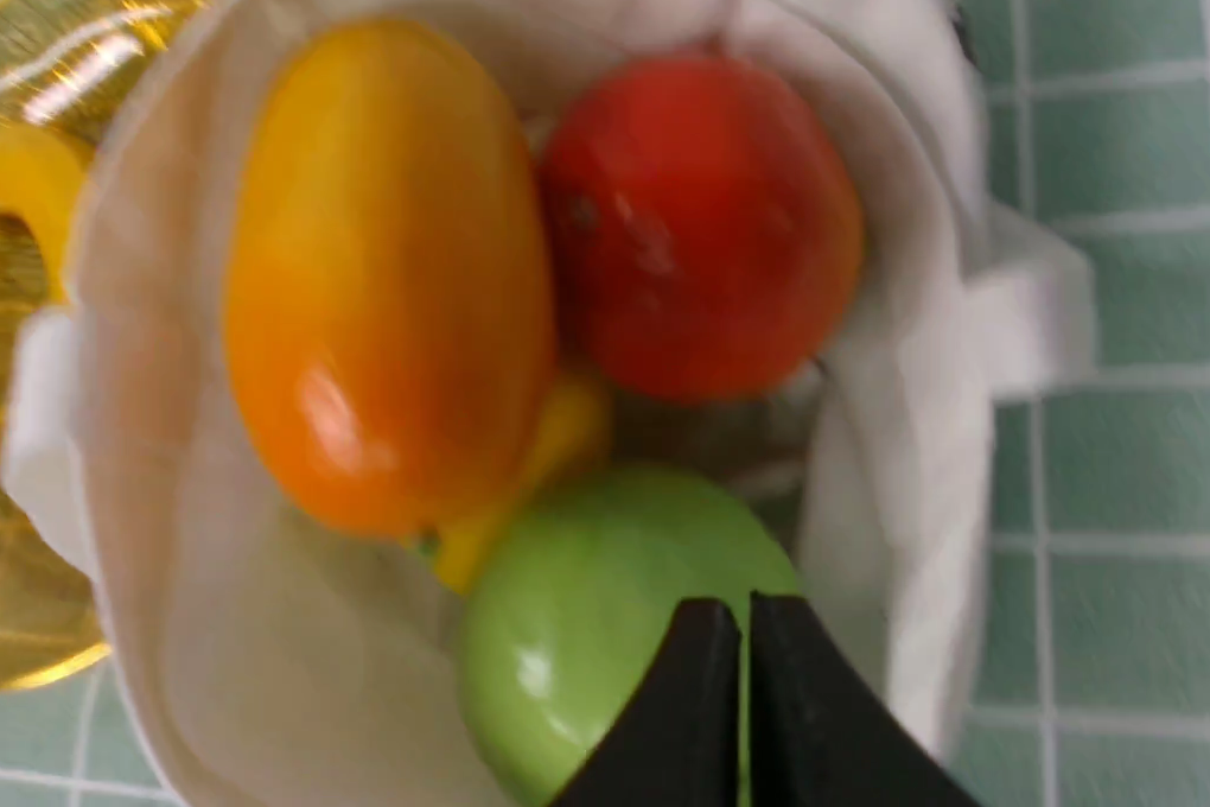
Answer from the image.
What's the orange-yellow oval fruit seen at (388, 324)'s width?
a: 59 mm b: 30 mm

a

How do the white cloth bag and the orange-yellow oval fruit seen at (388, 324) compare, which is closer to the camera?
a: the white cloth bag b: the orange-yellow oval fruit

b

